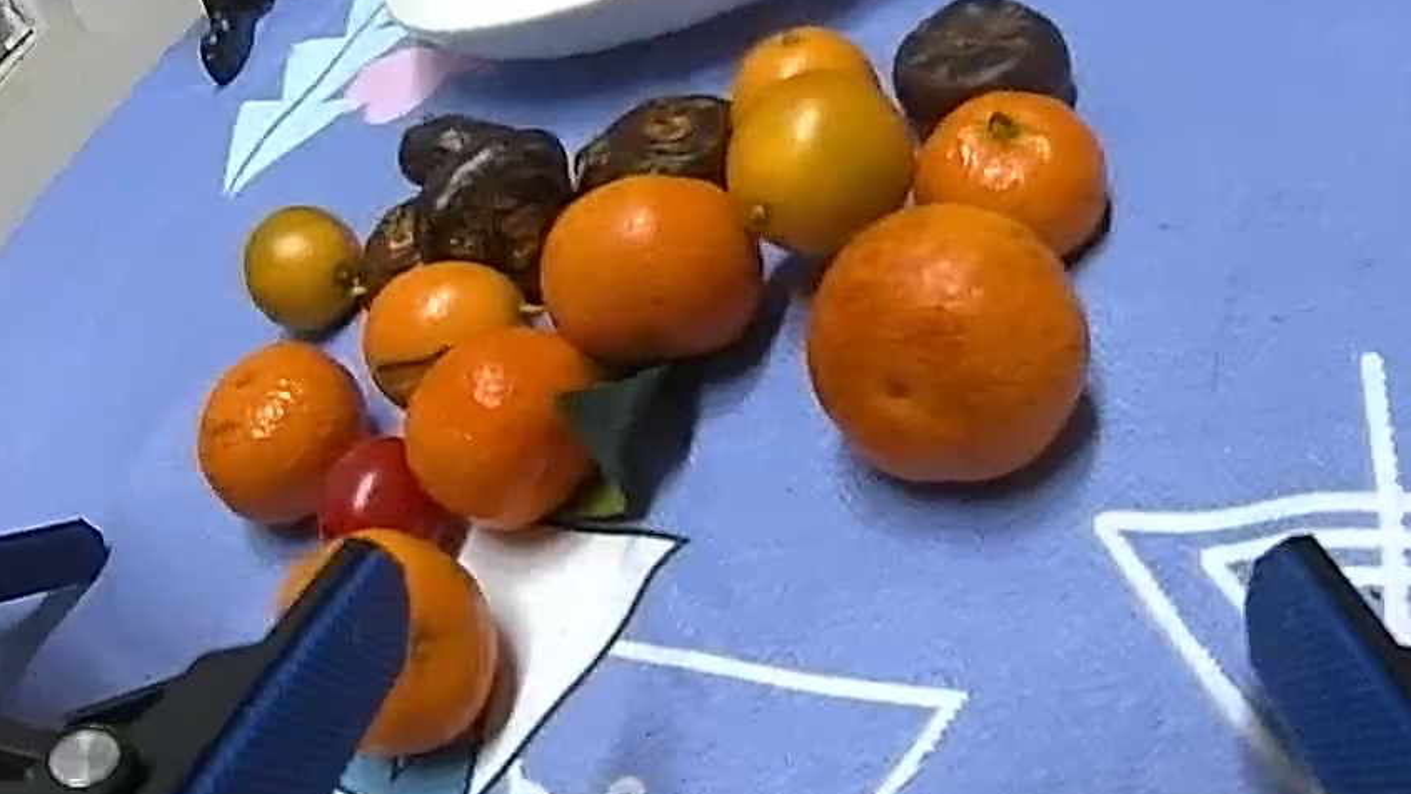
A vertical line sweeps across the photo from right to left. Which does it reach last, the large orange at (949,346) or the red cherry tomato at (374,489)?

The red cherry tomato

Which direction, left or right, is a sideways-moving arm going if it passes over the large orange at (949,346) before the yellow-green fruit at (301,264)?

Left

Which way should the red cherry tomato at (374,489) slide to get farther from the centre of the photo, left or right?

Left

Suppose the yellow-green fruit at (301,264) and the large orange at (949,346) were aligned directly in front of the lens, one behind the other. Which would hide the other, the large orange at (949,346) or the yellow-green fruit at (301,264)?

The large orange

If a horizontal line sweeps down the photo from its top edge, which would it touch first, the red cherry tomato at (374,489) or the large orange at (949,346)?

The large orange

